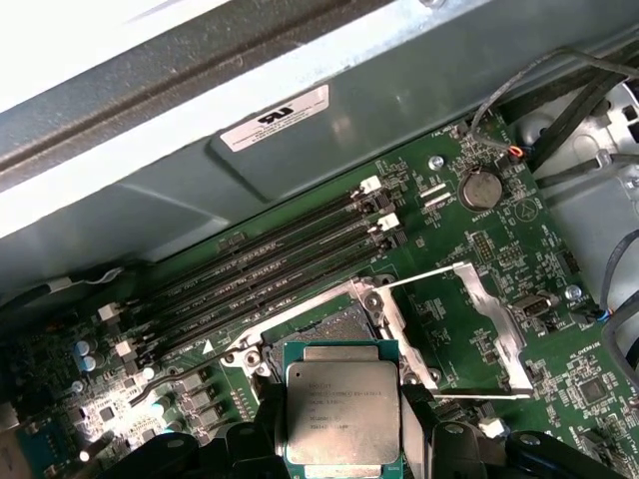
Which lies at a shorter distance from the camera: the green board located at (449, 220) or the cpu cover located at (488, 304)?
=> the cpu cover
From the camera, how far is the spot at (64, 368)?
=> 21.5 centimetres
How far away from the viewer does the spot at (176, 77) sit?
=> 6.5 centimetres
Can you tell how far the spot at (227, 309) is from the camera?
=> 21.3 centimetres
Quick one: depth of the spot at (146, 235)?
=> 16.5 centimetres
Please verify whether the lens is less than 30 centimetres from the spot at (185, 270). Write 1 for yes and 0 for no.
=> 1
